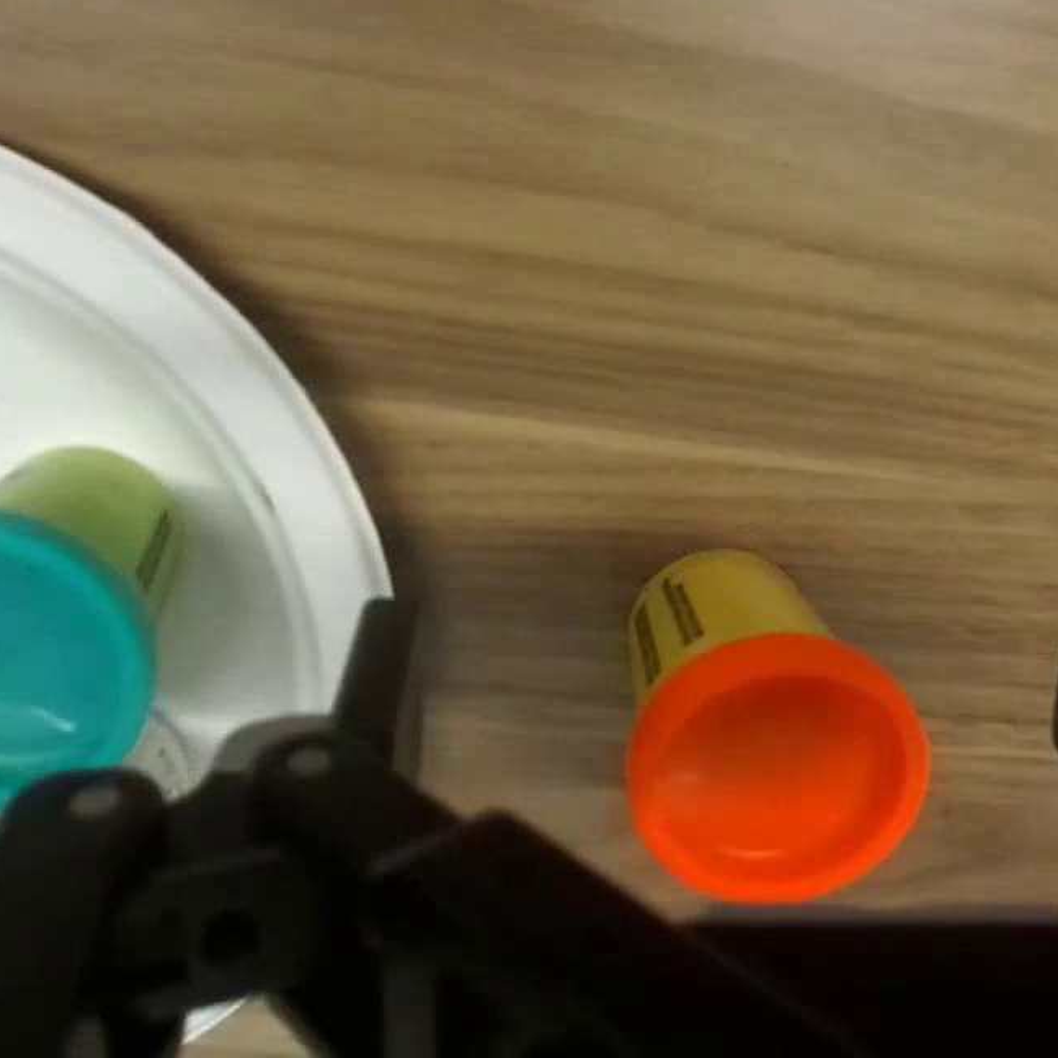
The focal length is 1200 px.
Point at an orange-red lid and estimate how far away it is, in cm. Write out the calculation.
Location: (779, 742)
Endpoints: (627, 768), (928, 768)
Apparent span = 928 - 627 = 301 px
Real span ≈ 5.2 cm
Distance = focal length · real span / apparent span = 1200 · 5.2 / 301 = 20.7 cm
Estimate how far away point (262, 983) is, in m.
0.116
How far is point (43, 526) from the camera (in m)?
0.185
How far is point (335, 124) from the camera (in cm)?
21.4
